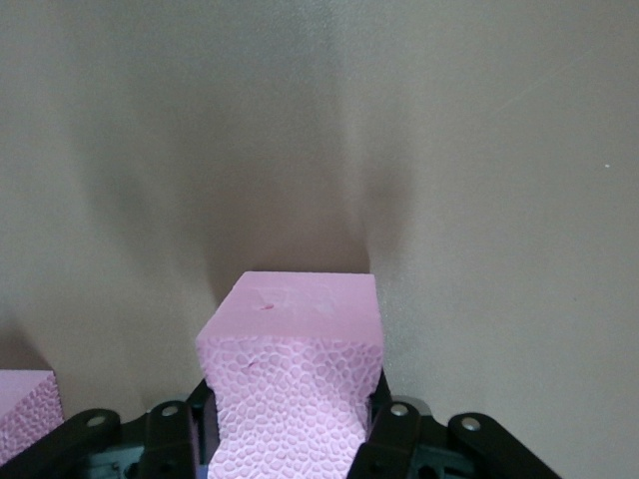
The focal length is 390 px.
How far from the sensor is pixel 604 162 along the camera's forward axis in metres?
0.171

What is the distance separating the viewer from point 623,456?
21.8 centimetres

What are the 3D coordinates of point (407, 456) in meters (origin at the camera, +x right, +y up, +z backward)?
(0.020, -0.049, -0.089)

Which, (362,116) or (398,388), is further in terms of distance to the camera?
(398,388)

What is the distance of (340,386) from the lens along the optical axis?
123 mm

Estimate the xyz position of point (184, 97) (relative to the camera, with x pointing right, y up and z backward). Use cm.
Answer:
(-5.8, 6.1, -16.0)

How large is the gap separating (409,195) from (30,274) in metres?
0.181

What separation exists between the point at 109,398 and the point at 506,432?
191mm

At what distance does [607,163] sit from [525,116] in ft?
0.146

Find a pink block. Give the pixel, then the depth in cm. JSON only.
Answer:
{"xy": [296, 370], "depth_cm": 12.1}

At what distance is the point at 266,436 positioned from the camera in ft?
0.424

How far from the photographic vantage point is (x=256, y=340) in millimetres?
118

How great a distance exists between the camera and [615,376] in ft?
0.666

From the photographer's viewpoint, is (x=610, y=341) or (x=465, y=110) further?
(x=610, y=341)

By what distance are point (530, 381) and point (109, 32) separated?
0.255m

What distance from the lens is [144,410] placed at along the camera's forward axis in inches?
8.03

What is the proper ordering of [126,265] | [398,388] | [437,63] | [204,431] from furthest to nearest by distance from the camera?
[398,388] → [126,265] → [437,63] → [204,431]

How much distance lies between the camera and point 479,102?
163 mm
